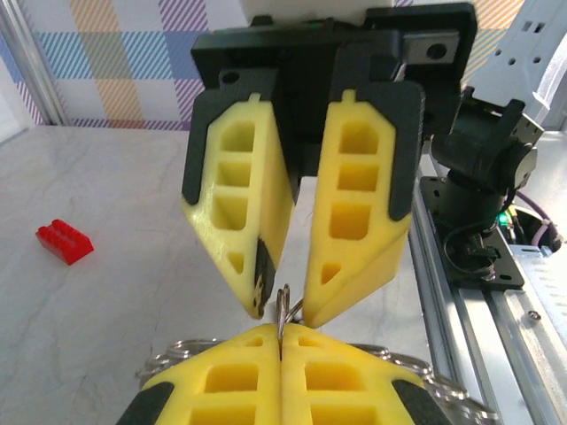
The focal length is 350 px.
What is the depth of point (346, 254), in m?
0.091
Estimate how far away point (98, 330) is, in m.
0.315
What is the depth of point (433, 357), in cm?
28.7
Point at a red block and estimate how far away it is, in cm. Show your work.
Position in the image: (58, 236)
Opposite edges: (54, 254), (74, 228)
Apparent size = sqrt((74 - 54)**2 + (254 - 228)**2) = 33 px
Actual size ~ 3.5 cm
Distance from the camera = focal length * actual size / apparent size = 350 * 3.5 / 33 = 37.1 cm
